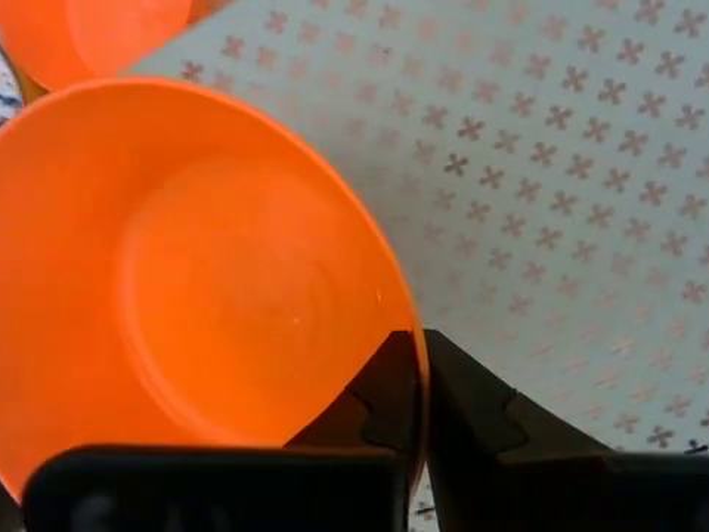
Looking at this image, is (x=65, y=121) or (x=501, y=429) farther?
(x=65, y=121)

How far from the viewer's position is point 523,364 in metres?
0.159

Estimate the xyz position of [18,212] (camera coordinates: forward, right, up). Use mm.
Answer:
(120, -85, 14)

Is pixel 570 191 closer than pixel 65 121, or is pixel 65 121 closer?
pixel 65 121

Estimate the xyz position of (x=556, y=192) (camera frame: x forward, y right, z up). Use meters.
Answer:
(0.152, 0.064, 0.023)

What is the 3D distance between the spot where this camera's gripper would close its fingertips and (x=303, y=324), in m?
0.038

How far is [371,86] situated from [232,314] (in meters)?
0.084

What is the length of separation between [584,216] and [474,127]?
4.5 centimetres

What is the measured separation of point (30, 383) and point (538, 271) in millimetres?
153

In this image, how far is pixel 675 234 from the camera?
14.9 centimetres

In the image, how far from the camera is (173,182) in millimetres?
134

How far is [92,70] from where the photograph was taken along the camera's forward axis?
303 mm

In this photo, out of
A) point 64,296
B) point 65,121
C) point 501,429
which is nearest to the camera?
point 501,429

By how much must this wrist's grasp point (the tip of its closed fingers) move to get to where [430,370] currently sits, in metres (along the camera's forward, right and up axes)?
(-0.024, 0.003, 0.002)

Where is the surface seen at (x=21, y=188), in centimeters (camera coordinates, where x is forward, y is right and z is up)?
(11.7, -8.2, 1.9)

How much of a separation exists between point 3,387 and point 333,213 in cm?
9.7

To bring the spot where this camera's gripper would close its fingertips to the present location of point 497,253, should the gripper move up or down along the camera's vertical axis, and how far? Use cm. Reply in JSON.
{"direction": "up", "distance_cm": 2.5}

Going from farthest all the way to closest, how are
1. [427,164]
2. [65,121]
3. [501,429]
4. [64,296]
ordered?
[427,164] > [64,296] > [65,121] > [501,429]

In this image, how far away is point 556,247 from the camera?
6.09 inches

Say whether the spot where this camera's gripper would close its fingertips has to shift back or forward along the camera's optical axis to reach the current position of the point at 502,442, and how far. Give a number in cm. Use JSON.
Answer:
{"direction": "back", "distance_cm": 5.0}

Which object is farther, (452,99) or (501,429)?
(452,99)

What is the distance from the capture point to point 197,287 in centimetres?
14.3

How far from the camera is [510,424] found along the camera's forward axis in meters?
0.064

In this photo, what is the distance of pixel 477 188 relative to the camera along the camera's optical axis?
0.510ft

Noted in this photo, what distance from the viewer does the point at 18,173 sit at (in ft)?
0.375

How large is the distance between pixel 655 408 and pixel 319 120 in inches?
5.74

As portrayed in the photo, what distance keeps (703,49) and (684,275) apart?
6.8cm
